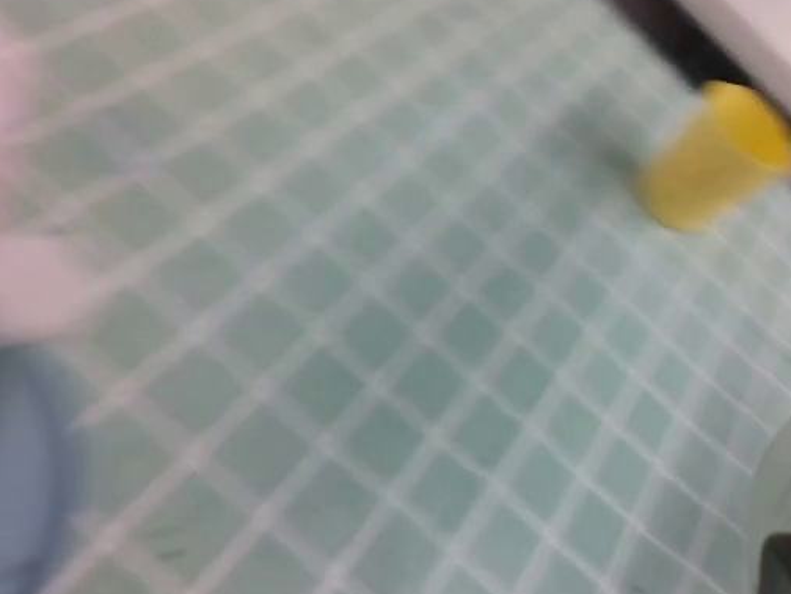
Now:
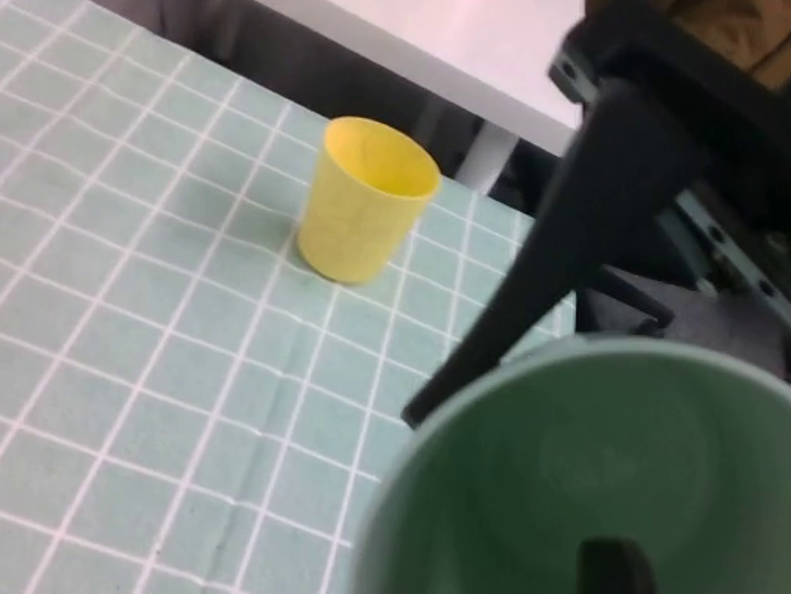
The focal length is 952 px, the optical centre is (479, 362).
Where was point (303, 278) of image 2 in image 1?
[634, 210]
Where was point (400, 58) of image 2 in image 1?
[757, 56]
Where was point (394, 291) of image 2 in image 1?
[705, 250]
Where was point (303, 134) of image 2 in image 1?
[663, 90]
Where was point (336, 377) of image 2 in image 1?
[643, 300]
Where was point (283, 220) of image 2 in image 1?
[630, 158]
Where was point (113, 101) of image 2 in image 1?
[528, 16]
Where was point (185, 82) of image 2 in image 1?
[584, 19]
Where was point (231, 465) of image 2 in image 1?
[551, 334]
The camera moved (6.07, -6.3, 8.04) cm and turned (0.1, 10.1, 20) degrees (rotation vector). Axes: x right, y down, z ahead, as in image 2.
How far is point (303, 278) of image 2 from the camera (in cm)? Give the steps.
In image 1: (634, 210)
Lens distortion: small
With the camera's turn undone = (634, 210) rotated by (-0.1, -10.1, -20) degrees = (408, 198)
Parallax in x = 408 - 303 = 105 px
Pixels from centre = 408 - 479 = -71 px
Depth = (focal length * move right - pixels from centre * move ahead) / parallax = (952 * 6.07 - (-71) * 8.04) / 105 = (5778.64 - (-570.84)) / 105 = 6349.48 / 105 = 60.5 cm
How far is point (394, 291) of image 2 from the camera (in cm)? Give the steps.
In image 1: (705, 250)
Lens distortion: small
With the camera's turn undone = (705, 250) rotated by (-0.1, -10.1, -20) degrees = (486, 214)
Parallax in x = 486 - 394 = 92 px
Pixels from centre = 486 - 479 = 7 px
Depth = (focal length * move right - pixels from centre * move ahead) / parallax = (952 * 6.07 - 7 * 8.04) / 92 = (5778.64 - 56.28) / 92 = 5722.36 / 92 = 62.2 cm
